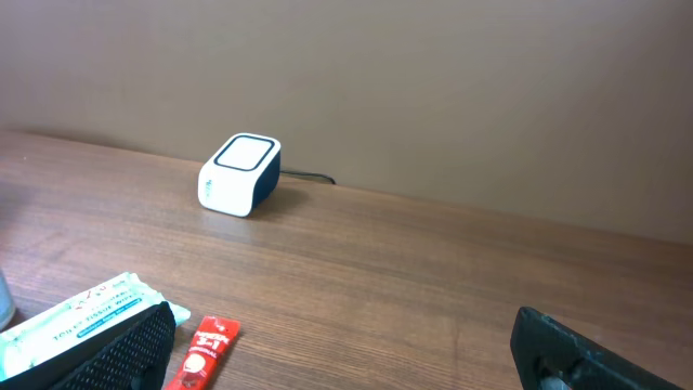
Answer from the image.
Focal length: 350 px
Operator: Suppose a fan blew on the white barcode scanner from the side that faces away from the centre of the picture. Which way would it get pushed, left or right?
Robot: right
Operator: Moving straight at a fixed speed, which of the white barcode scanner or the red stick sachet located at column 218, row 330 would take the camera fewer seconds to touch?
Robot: the red stick sachet
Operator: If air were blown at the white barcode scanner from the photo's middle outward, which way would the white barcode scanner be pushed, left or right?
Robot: left
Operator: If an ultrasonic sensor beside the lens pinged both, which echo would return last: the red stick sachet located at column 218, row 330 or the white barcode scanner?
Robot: the white barcode scanner
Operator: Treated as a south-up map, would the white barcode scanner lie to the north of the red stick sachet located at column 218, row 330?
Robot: no
